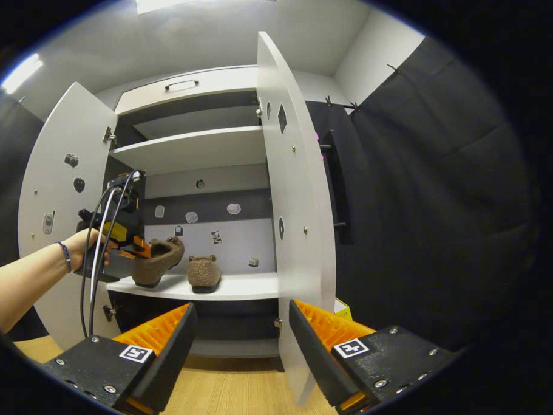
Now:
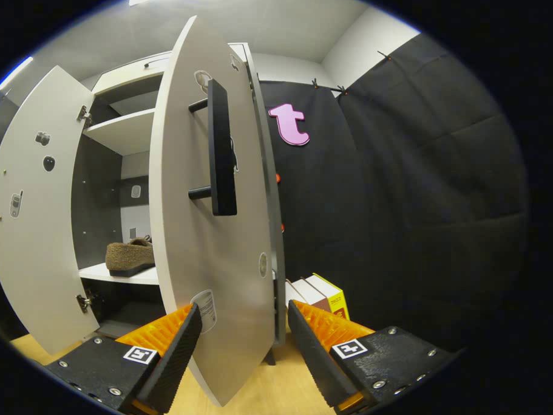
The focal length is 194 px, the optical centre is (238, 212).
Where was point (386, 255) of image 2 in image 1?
[396, 272]
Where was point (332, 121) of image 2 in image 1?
[346, 140]
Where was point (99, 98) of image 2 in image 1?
[122, 119]
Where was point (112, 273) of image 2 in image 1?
[138, 287]
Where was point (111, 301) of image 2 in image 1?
[134, 312]
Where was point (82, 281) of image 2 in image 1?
[109, 293]
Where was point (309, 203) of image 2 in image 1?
hidden
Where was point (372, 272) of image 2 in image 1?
[382, 288]
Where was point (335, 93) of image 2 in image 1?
[348, 110]
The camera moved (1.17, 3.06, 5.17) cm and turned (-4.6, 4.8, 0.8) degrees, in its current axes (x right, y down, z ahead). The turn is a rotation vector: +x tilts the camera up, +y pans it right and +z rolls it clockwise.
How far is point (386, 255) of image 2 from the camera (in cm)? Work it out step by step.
In image 1: (396, 272)
Lens distortion: too large to triangulate
Estimated depth ≈ 75.5 cm
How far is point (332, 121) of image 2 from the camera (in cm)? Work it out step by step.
In image 1: (346, 140)
Lens distortion: too large to triangulate
Estimated depth ≈ 93.3 cm
